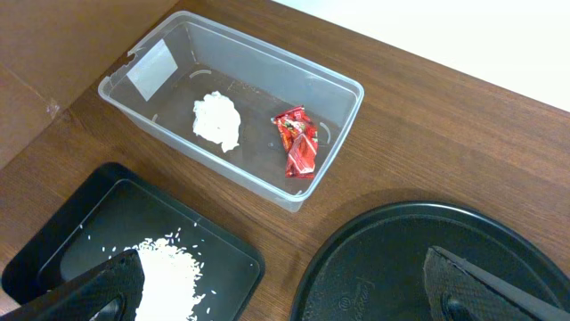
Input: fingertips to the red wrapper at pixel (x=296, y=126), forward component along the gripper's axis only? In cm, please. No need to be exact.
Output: Approx. 34 centimeters.
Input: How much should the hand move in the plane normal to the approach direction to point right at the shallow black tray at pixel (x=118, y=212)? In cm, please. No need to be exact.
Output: To line the gripper up with the shallow black tray at pixel (x=118, y=212) in its own frame, it should move 23 centimeters to the left and 17 centimeters down.
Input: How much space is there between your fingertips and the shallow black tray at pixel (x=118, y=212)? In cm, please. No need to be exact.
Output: About 39 centimeters from the shallow black tray at pixel (x=118, y=212).
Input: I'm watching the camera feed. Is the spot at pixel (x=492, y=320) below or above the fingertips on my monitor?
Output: The spot at pixel (x=492, y=320) appears below the fingertips in the photo.
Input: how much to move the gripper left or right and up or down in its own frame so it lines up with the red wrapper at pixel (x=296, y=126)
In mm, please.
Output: In gripper coordinates, pointing the fingers straight at the red wrapper at pixel (x=296, y=126) calls for a shift of 14 millimeters to the right and 70 millimeters down.
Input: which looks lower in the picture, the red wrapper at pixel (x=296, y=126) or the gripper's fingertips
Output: The gripper's fingertips are lower in the picture.
